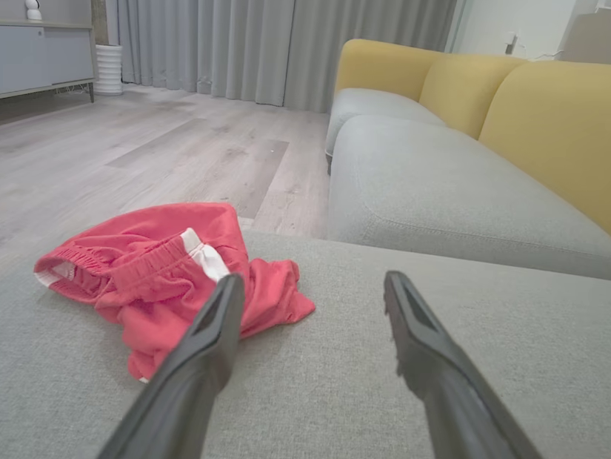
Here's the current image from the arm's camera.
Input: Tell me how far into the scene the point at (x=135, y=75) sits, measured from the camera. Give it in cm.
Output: 364.2 centimeters
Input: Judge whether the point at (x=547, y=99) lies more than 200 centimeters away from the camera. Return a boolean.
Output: False
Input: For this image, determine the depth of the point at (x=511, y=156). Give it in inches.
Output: 50.7 inches
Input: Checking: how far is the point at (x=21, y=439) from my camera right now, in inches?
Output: 7.9 inches
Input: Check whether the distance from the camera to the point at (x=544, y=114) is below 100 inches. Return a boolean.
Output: True
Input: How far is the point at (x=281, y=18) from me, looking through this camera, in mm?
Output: 3379 millimeters
